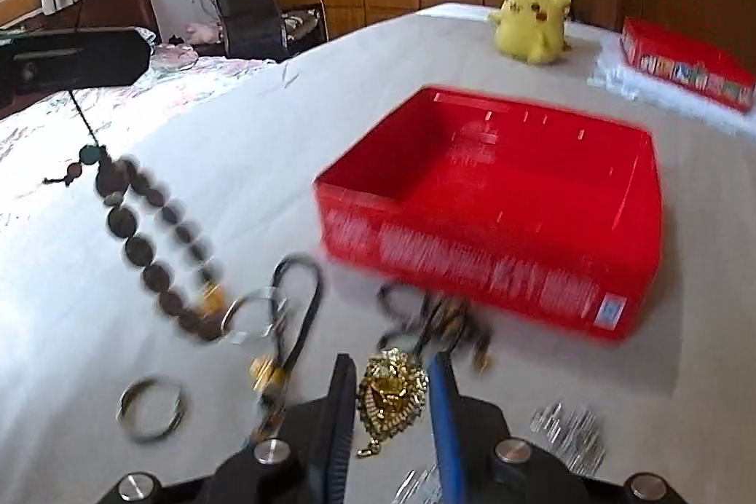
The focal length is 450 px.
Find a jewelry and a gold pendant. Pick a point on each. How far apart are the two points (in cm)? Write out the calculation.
Jewelry: pixel (145, 385), depth ≈ 26.9 cm
Gold pendant: pixel (392, 392), depth ≈ 12.0 cm
Offset across the image ≈ 18.0 cm
Depth offset = 26.9 − 12.0 = 14.9 cm
Distance = √(offset across the image² + depth offset²) = √(18.0² + 14.9²) = 23.4 cm
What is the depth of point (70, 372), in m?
0.274
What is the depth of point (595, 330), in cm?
28.2
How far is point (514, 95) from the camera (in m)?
0.612
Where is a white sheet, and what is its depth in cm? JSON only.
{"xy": [748, 388], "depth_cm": 23.9}
